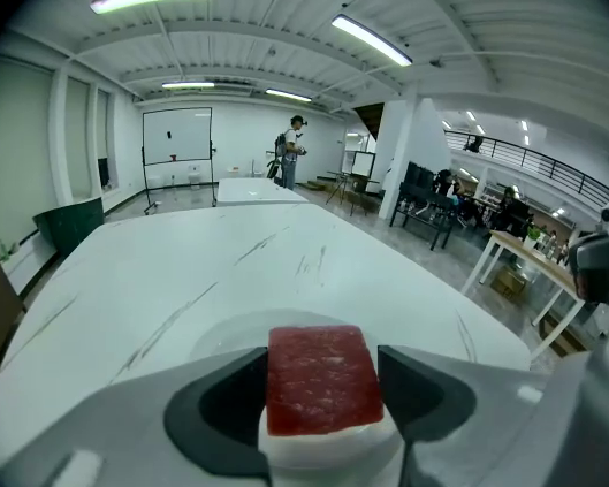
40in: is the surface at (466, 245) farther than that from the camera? Yes
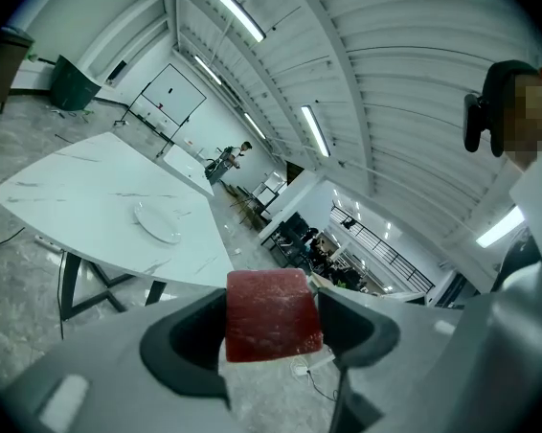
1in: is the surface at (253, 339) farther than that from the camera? Yes
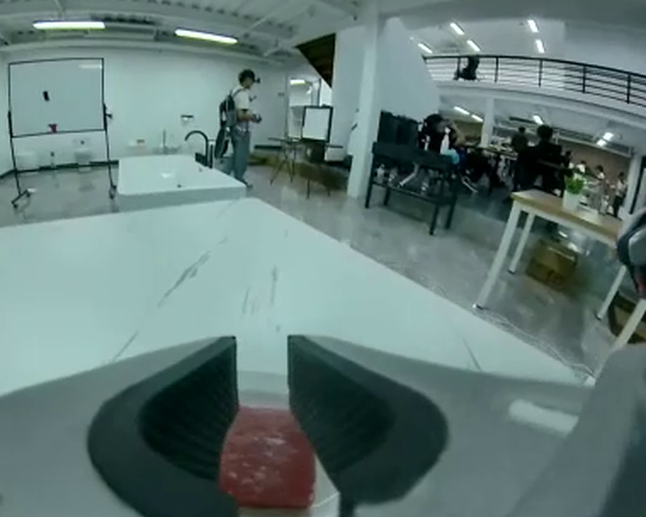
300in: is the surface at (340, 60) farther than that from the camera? No
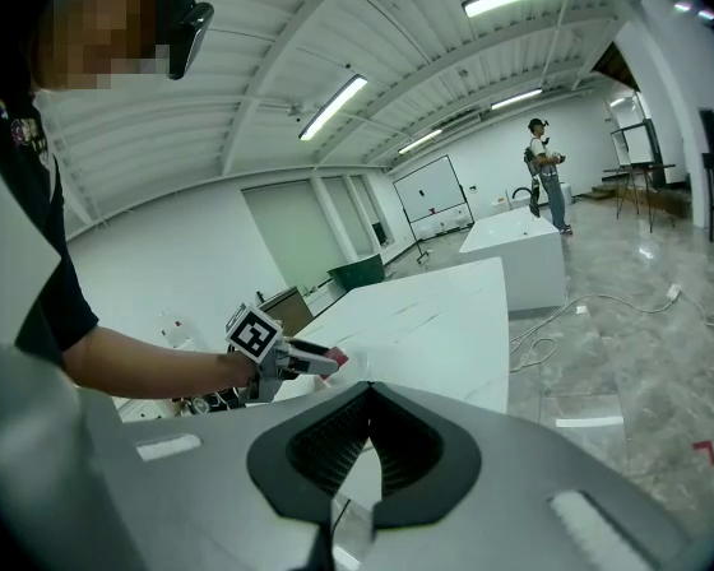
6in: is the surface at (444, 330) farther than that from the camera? Yes
